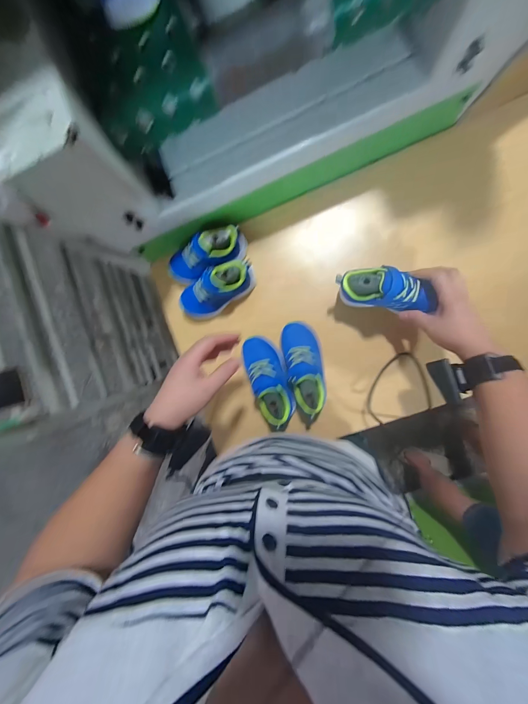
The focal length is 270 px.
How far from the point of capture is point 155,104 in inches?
12.43

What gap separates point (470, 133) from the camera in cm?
47.4

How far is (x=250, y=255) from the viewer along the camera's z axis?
20.92 inches

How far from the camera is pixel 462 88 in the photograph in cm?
38.6

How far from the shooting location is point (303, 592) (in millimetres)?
180

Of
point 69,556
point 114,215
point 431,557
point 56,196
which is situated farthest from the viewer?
point 114,215

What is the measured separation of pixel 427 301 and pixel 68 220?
0.531 meters

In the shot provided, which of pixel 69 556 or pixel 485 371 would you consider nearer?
pixel 69 556

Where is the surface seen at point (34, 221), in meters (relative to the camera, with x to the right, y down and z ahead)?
(-0.284, -0.161, 0.335)

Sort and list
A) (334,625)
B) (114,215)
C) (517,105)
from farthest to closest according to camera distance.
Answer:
(517,105), (114,215), (334,625)

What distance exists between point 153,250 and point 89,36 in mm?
273

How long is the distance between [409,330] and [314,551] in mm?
426

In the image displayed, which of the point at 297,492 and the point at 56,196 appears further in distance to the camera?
the point at 56,196

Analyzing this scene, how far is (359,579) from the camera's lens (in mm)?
185

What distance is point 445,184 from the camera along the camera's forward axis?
49.2 cm

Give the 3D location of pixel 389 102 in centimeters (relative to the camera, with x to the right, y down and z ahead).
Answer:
(18.7, -37.2, 40.3)

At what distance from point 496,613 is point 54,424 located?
180.7 cm

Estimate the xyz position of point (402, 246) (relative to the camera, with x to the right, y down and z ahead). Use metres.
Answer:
(0.265, -0.200, 0.515)

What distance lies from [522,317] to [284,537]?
0.591 metres

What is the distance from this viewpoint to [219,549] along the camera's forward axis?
20.5cm

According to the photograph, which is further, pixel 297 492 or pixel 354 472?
pixel 354 472

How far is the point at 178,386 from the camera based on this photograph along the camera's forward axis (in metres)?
0.345

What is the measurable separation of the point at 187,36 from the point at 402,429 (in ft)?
4.512
